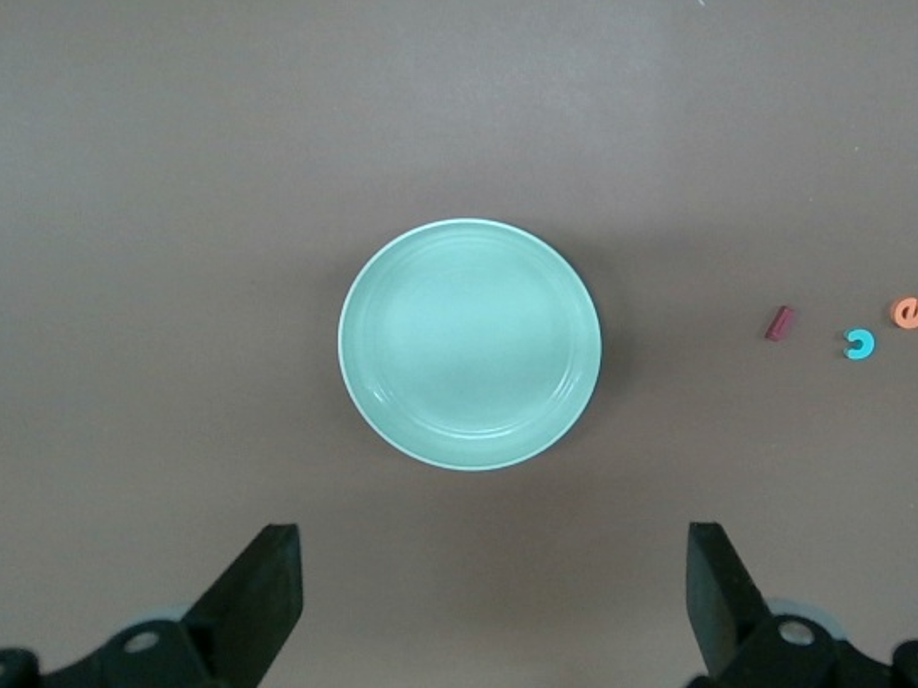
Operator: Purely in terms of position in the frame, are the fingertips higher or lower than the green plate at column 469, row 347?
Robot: lower
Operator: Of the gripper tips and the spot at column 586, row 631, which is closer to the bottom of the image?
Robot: the spot at column 586, row 631
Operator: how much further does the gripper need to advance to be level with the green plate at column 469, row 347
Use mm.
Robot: approx. 350 millimeters
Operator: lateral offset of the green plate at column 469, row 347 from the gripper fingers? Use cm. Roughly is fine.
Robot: left by 4 centimeters
